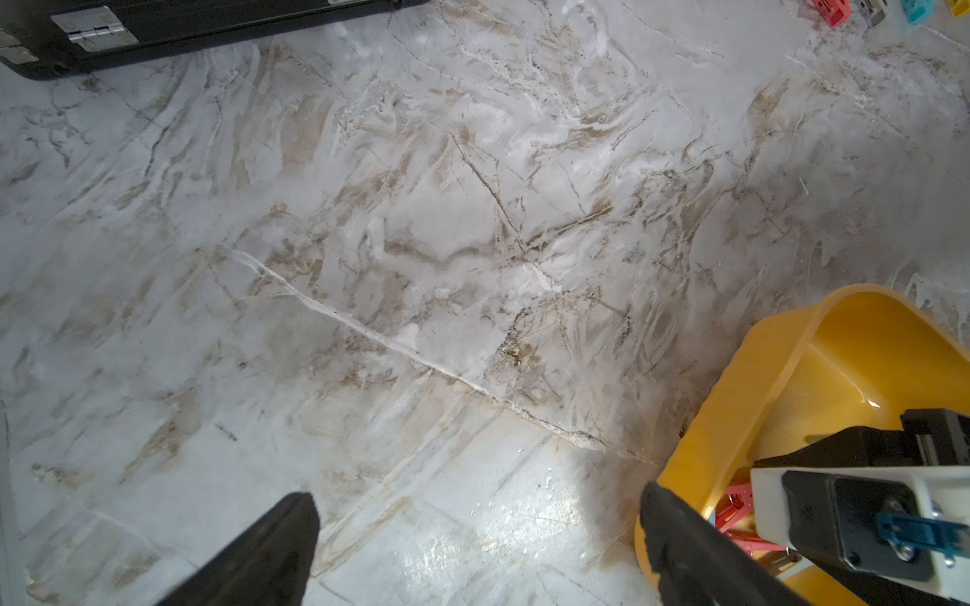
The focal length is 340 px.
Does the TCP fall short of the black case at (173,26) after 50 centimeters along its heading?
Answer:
no
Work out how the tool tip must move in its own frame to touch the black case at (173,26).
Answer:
left by 20.4 centimeters; up by 14.6 centimeters; forward by 22.2 centimeters
